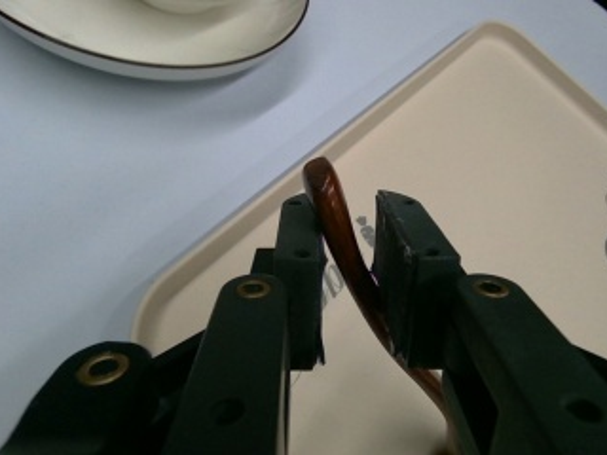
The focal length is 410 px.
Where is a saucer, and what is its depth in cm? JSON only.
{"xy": [126, 38], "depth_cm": 20.9}
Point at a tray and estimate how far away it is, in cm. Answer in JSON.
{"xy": [564, 211], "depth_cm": 28.2}
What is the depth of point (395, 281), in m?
0.091
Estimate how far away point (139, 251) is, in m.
0.176
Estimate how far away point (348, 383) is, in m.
0.180
